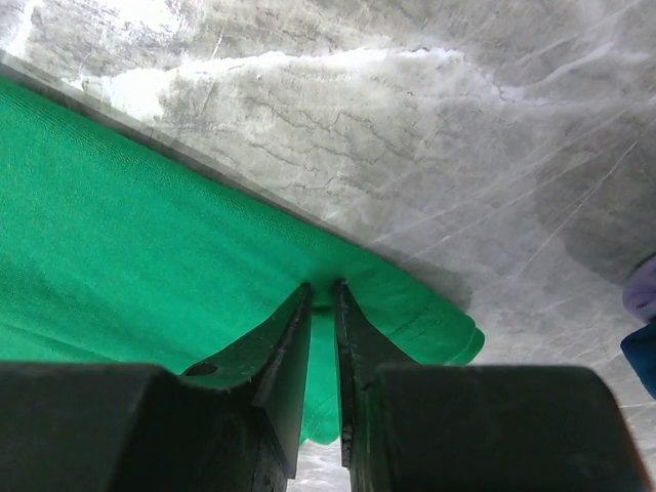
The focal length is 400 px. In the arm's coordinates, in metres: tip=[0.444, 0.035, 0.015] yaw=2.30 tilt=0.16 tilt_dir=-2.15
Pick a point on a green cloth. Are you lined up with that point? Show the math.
Green cloth: pixel (135, 258)
Spot straight below the gripper: (321, 294)
Offset right in the image ≈ -0.065 m
Offset up in the image ≈ 0.015 m
Image right, in the arm's axes = (cos(yaw), sin(yaw)) = (cos(2.30), sin(2.30)) = (-0.666, 0.746)
Image up, in the arm's axes = (-sin(yaw), cos(yaw)) = (-0.746, -0.666)
Move = offset right * image right + offset up * image up = -0.065 * (-0.666, 0.746) + 0.015 * (-0.746, -0.666) = (0.032, -0.058) m
Goal = tip + move = (0.444, 0.035) + (0.032, -0.058) = (0.476, -0.023) m
Distance to move = sqrt(0.032^2 + (-0.058)^2) = 0.066 m
Lined up (within 0.02 m)? 0.066 >= 0.02, so no
